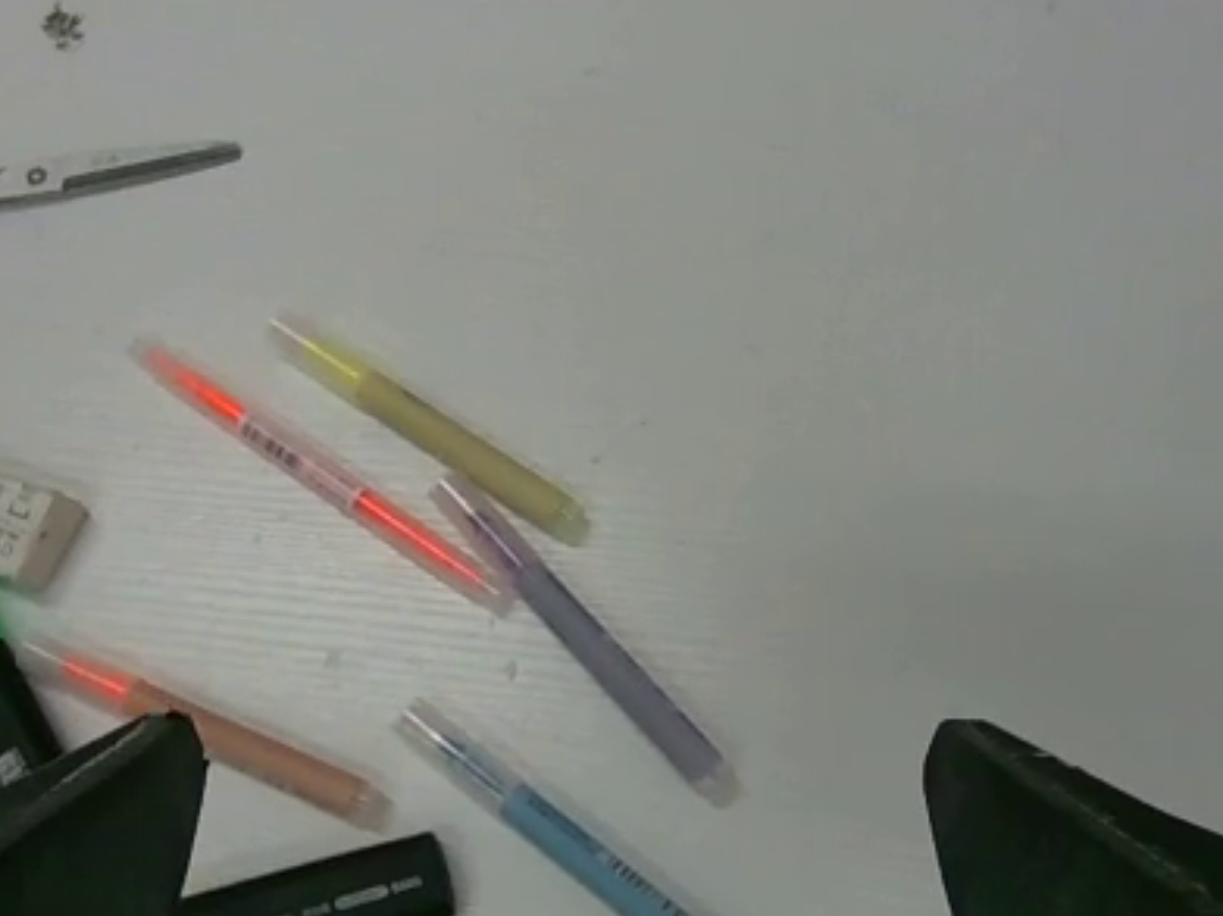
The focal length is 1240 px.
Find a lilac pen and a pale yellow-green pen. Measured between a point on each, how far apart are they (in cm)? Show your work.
Lilac pen: at (486, 529), depth ≈ 35.6 cm
Pale yellow-green pen: at (333, 367), depth ≈ 38.2 cm
Offset in the image plane ≈ 7.1 cm
Depth offset = 38.2 − 35.6 = 2.6 cm
Total distance = √(offset in the image plane² + depth offset²) = √(7.1² + 2.6²) = 7.6 cm
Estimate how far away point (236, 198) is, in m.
0.41
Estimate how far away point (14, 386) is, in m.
0.40
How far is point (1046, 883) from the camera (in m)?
0.11
